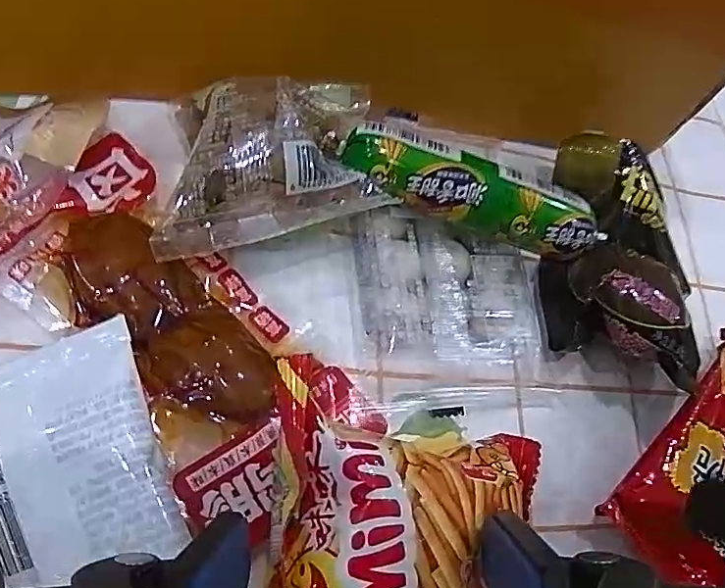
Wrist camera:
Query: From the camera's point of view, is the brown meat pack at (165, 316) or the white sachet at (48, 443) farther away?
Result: The brown meat pack.
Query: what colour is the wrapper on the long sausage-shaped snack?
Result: it's mostly green.
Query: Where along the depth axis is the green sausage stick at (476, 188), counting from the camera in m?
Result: About 0.221 metres.
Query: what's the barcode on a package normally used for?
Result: it's scanned to identify the product, like at a checkout.
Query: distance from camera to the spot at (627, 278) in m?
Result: About 0.232 metres.
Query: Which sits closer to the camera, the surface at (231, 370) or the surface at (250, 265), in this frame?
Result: The surface at (231, 370).
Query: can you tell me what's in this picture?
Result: a bunch of packaged snacks in colourful and clear wrappers is spread on a white surface with grid lines, with dark gripper fingers at the bottom and an orange-brown panel across the top.
